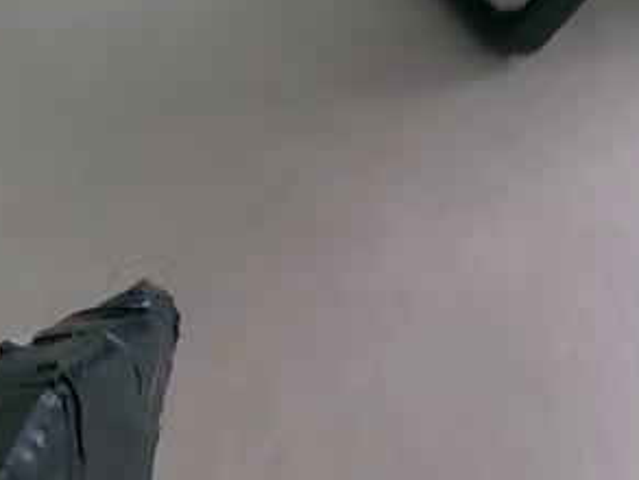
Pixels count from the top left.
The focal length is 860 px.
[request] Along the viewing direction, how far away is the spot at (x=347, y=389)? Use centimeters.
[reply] 17.0 centimeters.
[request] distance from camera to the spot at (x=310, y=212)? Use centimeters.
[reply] 20.0 centimeters.
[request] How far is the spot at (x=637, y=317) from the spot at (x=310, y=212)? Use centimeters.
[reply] 7.7 centimeters.
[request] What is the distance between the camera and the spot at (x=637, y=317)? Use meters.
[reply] 0.183 meters.
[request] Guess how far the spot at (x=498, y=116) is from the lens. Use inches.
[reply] 8.9 inches.
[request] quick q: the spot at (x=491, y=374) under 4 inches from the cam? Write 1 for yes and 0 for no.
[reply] 0
